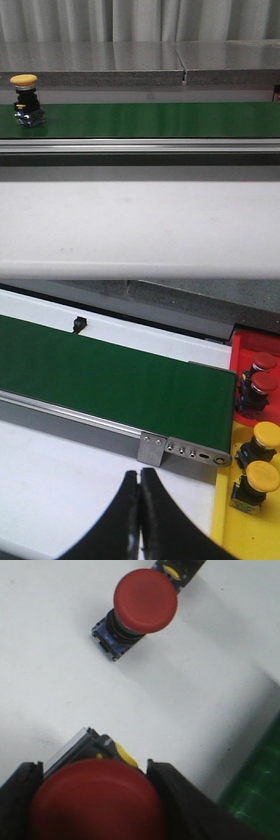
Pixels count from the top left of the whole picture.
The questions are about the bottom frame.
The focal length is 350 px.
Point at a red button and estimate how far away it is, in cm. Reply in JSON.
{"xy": [96, 826], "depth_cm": 9.3}
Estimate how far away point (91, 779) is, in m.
0.097
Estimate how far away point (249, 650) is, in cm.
29.7
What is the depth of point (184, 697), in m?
0.282
